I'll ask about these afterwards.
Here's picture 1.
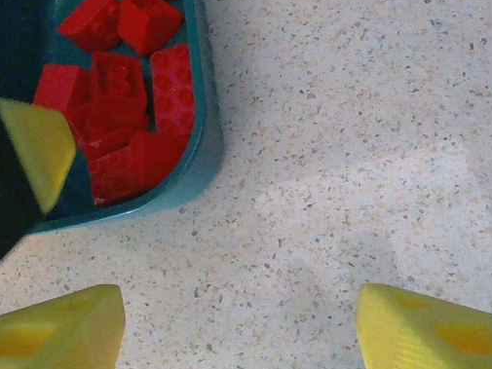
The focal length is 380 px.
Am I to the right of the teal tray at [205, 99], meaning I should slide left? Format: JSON {"answer": true}
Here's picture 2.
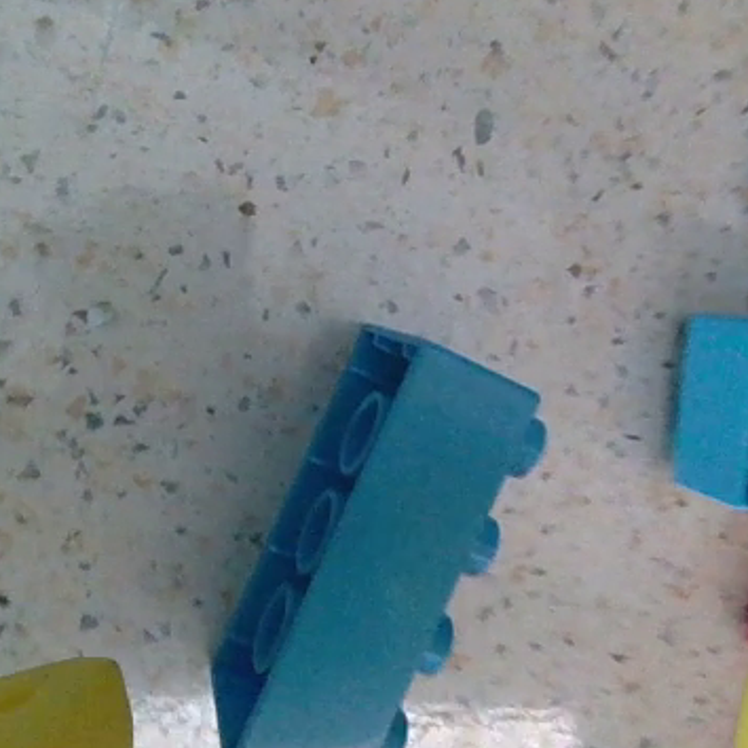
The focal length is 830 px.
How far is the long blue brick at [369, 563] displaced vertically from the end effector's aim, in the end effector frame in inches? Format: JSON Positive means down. {"down_in": -0.2}
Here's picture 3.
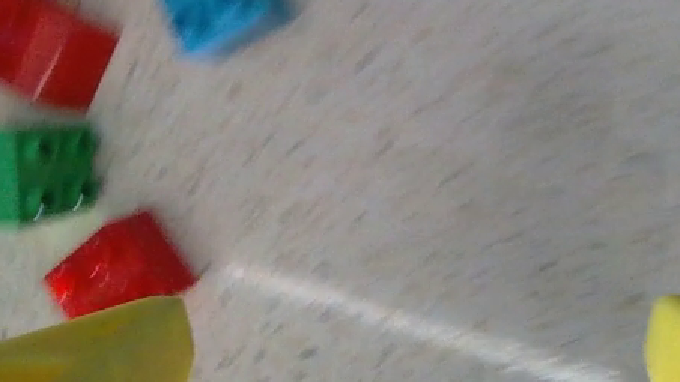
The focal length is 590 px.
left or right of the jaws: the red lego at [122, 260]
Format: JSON {"answer": "left"}
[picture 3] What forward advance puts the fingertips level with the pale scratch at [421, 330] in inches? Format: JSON {"answer_in": 2.5}
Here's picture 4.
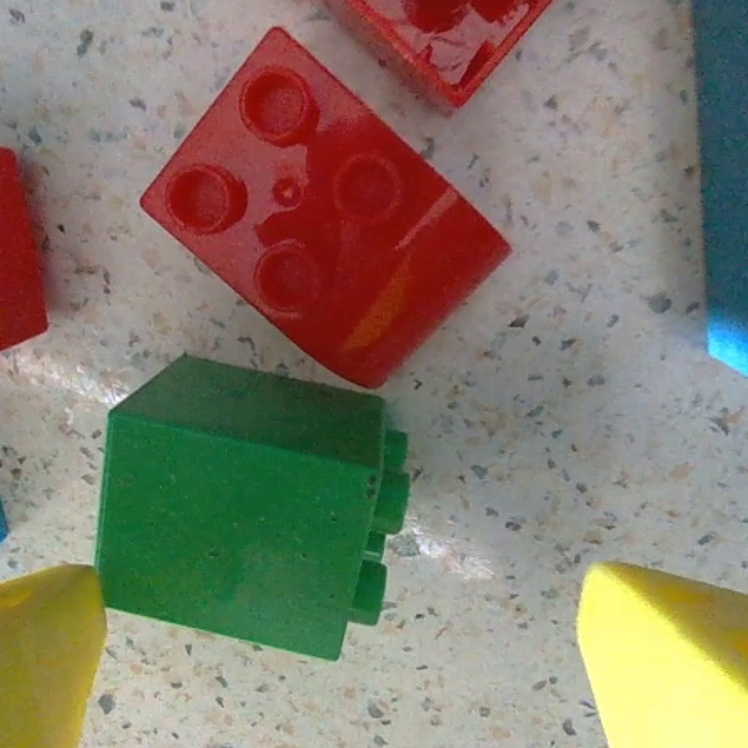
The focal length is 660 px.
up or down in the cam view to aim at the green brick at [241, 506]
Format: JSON {"answer": "up"}
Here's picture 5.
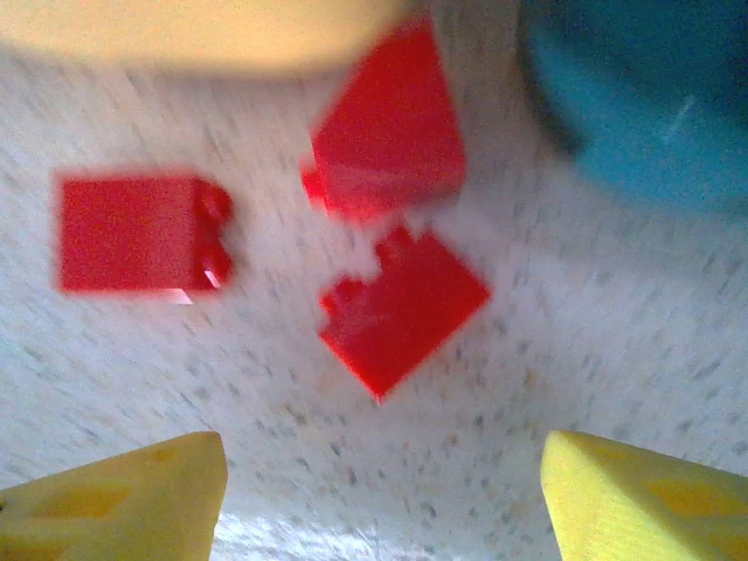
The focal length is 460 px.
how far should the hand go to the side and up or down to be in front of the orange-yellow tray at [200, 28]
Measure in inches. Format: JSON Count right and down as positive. {"right_in": -1.4, "down_in": -3.1}
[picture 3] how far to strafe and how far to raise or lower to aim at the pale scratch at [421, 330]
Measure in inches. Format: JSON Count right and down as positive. {"right_in": 0.1, "down_in": 2.8}
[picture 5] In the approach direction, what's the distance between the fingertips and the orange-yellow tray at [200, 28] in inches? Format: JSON {"answer_in": 1.4}
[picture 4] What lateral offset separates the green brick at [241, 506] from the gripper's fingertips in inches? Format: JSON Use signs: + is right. {"right_in": -0.5}
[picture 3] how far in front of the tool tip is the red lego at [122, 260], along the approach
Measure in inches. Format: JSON {"answer_in": 3.0}
